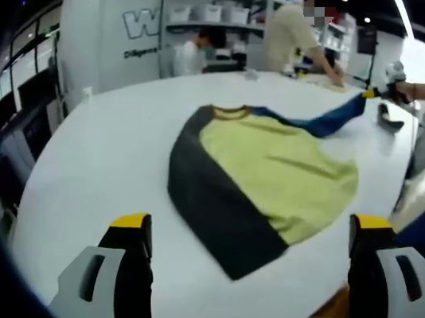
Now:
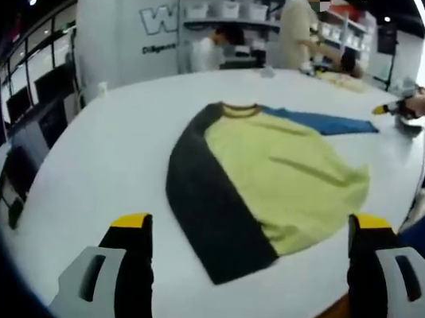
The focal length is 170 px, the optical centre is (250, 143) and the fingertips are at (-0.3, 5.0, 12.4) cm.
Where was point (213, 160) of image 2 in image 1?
[210, 160]
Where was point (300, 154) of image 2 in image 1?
[292, 152]
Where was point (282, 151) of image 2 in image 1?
[275, 149]
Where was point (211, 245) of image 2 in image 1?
[222, 241]
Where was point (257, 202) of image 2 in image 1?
[260, 197]
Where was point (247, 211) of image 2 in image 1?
[252, 207]
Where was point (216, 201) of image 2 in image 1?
[220, 198]
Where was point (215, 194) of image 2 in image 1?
[218, 192]
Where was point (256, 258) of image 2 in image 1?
[267, 250]
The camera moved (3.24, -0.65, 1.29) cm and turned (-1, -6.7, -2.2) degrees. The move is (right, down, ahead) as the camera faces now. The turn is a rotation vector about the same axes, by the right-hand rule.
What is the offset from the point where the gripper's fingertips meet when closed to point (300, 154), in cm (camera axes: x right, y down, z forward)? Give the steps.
Same point in image 1: (292, 152)
Lens distortion: small
Without the rotation = (292, 152) rotated by (1, 6.7, 2.2) degrees = (313, 151)
Disparity in x = 313 − 300 = 13 px
Pixels from centre = 313 − 250 = 63 px
Depth = (focal length × move right − pixels from centre × move ahead) / disparity = (170 × 3.24 − 63 × 1.29) / 13 = (550.8 − 81.27) / 13 = 469.53 / 13 = 36.1 cm
Right of the camera ≈ 11.1 cm
Down from the camera ≈ 2.5 cm
Offset = (right, down, depth) − fingertips = (11.1, 2.5, 36.1) − (-0.3, 5.0, 12.4) = (11.4, -2.5, 23.7) cm
Between the fingers? no
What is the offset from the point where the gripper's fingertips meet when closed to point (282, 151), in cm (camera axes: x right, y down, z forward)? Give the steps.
Same point in image 1: (275, 149)
Lens distortion: too large to triangulate
Depth ≈ 36.1 cm
Right of the camera ≈ 7.0 cm
Down from the camera ≈ 1.8 cm
Offset = (right, down, depth) − fingertips = (7.0, 1.8, 36.1) − (-0.3, 5.0, 12.4) = (7.3, -3.2, 23.7) cm
Between the fingers? no
